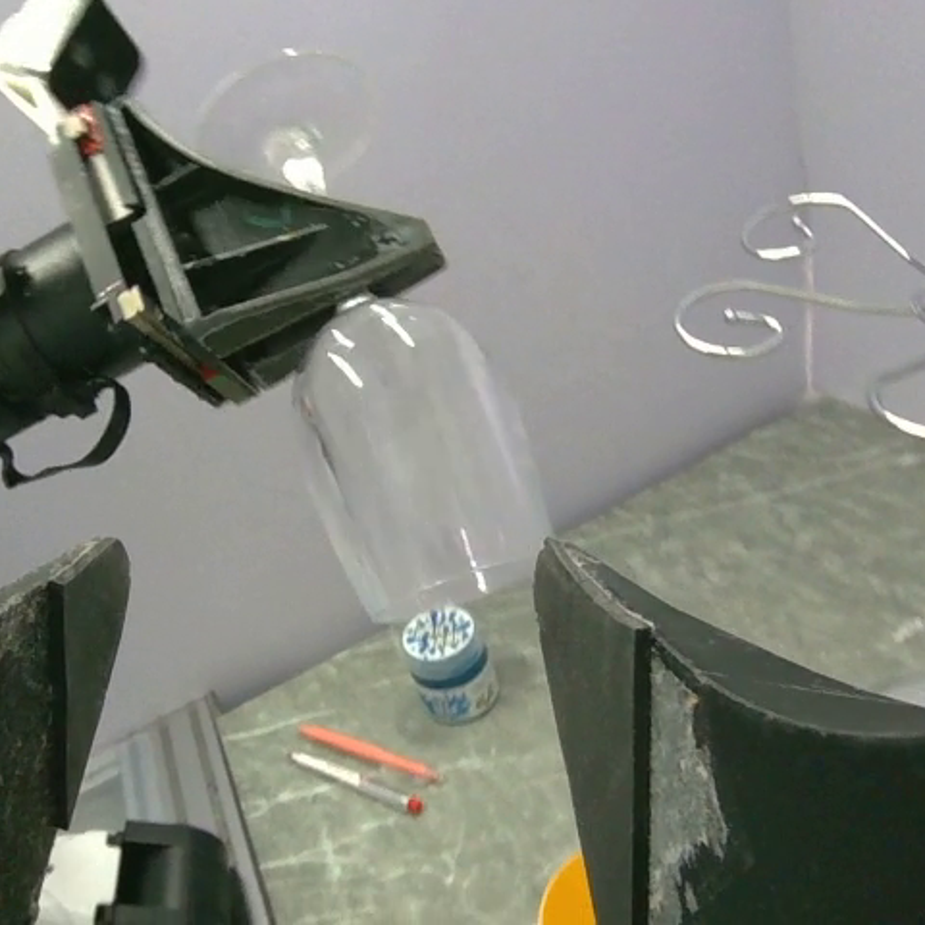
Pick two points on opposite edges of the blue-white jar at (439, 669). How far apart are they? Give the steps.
Actual span ~ 6.3 cm
Edges: (413, 679), (488, 651)
Apparent span = sqrt((488 - 413)**2 + (679 - 651)**2) = 80 px
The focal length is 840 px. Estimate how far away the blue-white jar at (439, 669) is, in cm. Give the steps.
Distance from the camera = focal length * actual span / apparent span = 840 * 6.3 / 80 = 66.2 cm
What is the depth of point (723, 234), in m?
0.792
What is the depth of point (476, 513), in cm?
23.7
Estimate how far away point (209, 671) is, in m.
0.778
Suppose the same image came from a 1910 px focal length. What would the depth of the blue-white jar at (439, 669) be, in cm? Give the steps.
Distance from the camera = focal length * actual span / apparent span = 1910 * 6.3 / 80 = 150.4 cm
